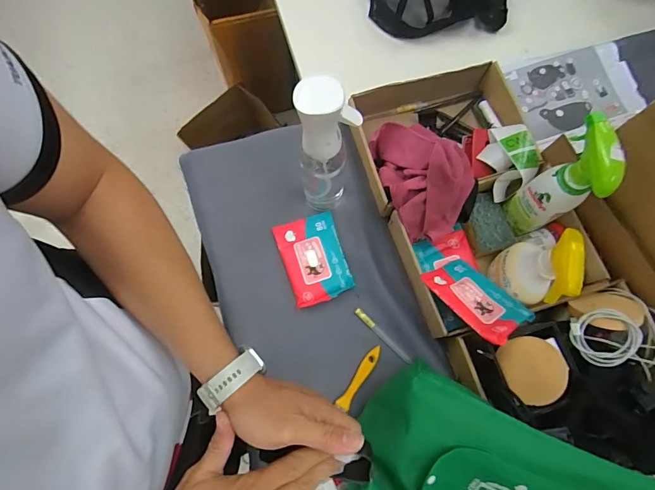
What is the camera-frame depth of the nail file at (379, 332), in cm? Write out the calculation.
Opposite edges: (355, 309), (411, 363)
Physical size across the view ≈ 12.1 cm
Apparent size = √((411 - 355)² + (363 - 309)²) = 78 px
Focal length ≈ 390 px
Depth = focal length · physical size / apparent size = 390 · 12.1 / 78 = 60.5 cm
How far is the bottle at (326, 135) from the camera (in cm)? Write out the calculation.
Opposite edges: (316, 75), (332, 208)
Physical size across the view ≈ 18.7 cm
Apparent size = √((332 - 316)² + (208 - 75)²) = 134 px
Depth = focal length · physical size / apparent size = 390 · 18.7 / 134 = 54.4 cm
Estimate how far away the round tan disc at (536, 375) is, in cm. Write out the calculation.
Opposite edges: (499, 368), (569, 368)
Physical size across the view ≈ 9.1 cm
Apparent size = 569 - 499 = 70 px
Depth = focal length · physical size / apparent size = 390 · 9.1 / 70 = 50.7 cm
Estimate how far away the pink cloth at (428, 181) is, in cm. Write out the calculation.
Opposite edges: (387, 122), (445, 234)
Physical size across the view ≈ 20.1 cm
Apparent size = √((445 - 387)² + (234 - 122)²) = 126 px
Depth = focal length · physical size / apparent size = 390 · 20.1 / 126 = 62.2 cm
